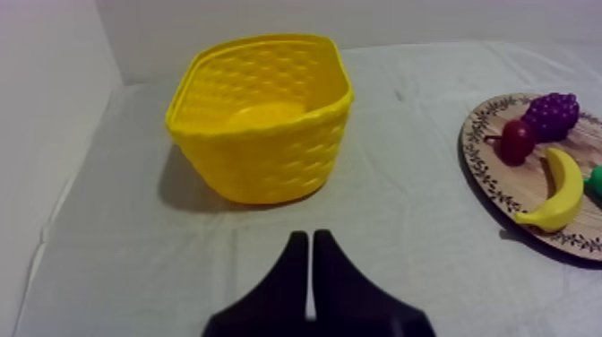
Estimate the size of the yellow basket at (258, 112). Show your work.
True size ≈ 18.4 cm
Edge pixels: (166, 118), (347, 118)
Size in pixels = 347 − 166 = 181 px
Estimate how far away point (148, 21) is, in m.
0.602
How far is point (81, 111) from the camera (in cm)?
51.9
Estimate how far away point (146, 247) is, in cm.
35.6
